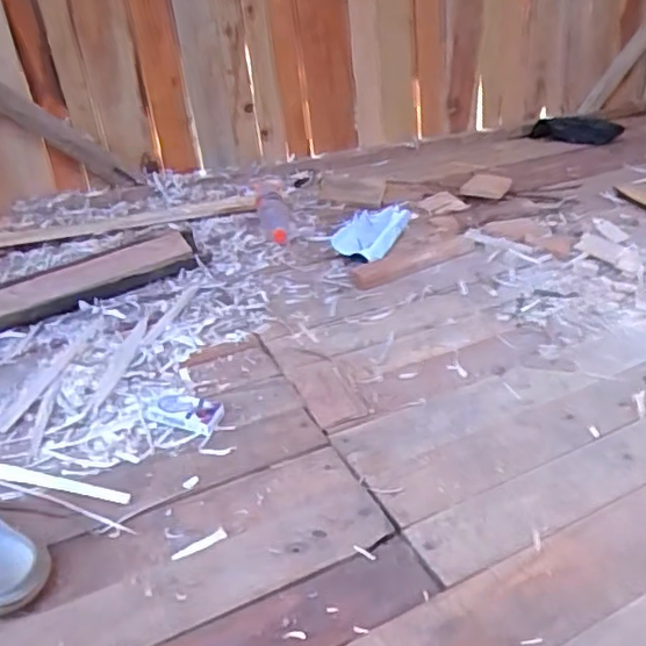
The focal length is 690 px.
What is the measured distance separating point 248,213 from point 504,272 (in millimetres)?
587

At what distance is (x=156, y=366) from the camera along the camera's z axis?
1.094m

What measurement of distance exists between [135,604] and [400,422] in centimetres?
41.5

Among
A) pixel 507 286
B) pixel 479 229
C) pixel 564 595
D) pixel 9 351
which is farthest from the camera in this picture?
pixel 479 229

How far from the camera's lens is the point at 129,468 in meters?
0.915

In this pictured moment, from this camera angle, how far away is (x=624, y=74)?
2.123 m

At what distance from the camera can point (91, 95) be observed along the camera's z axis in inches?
59.78

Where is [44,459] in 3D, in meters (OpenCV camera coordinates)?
(-0.362, 0.177, 0.926)

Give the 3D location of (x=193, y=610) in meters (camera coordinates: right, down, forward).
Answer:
(-0.133, 0.297, 0.738)

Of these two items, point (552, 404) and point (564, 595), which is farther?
point (552, 404)

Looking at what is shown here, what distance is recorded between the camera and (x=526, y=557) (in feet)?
2.589

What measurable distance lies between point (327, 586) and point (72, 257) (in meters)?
0.882

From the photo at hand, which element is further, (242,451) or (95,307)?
(95,307)

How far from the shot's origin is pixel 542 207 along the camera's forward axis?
1.546 m

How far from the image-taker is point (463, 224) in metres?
1.500

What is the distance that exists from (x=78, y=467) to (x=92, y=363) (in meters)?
0.221

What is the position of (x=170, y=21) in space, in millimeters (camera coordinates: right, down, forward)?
(-337, -666, 1497)

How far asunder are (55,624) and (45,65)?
118.4cm

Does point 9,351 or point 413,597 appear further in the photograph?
point 9,351

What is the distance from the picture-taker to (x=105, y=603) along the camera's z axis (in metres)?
0.748

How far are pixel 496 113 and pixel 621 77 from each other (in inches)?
18.96

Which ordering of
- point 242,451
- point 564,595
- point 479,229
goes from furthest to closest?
point 479,229 → point 242,451 → point 564,595

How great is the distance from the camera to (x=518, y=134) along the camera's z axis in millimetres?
2037
